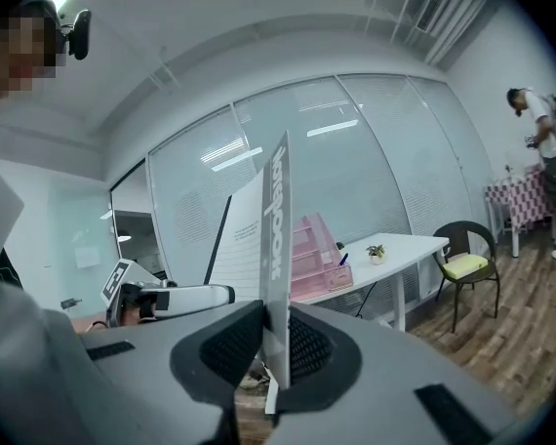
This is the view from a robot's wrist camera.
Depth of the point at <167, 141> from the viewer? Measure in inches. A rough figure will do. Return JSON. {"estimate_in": 48}
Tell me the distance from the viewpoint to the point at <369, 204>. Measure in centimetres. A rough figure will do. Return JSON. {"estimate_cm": 104}
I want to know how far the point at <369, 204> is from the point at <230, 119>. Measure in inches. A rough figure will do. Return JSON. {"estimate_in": 55}
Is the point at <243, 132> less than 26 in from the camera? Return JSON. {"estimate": false}
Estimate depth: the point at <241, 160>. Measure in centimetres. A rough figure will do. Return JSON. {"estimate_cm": 115}
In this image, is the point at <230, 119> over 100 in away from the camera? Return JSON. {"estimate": false}
